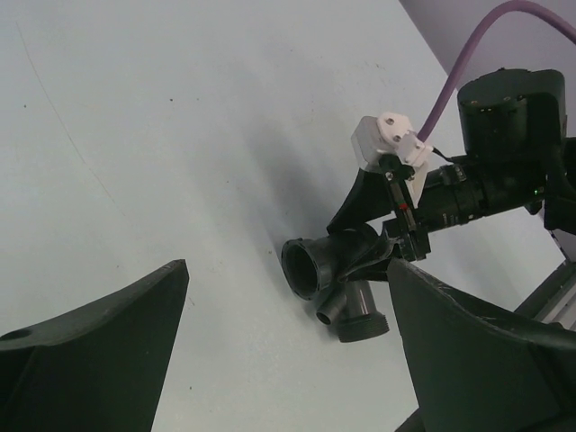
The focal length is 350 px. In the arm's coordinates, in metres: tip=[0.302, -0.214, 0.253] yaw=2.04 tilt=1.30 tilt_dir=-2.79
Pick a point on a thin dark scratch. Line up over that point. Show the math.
Thin dark scratch: at (22, 40)
Where the gripper would land: (198, 322)
Error right in the image ≈ -0.221 m
Error up in the image ≈ 0.294 m
Image right, in the arm's axes = (cos(yaw), sin(yaw)) = (cos(2.04), sin(2.04)) = (-0.452, 0.892)
Image up, in the arm's axes = (-sin(yaw), cos(yaw)) = (-0.892, -0.452)
Move = error right · image right + error up · image up = -0.221 · (-0.452, 0.892) + 0.294 · (-0.892, -0.452) = (-0.162, -0.330) m
New position = tip + move = (0.302, -0.214) + (-0.162, -0.330) = (0.140, -0.544) m
Length of the move = √((-0.162)² + (-0.330)²) = 0.368 m
Lined up before the move (within 0.02 m)? 0.368 ≥ 0.02, so no
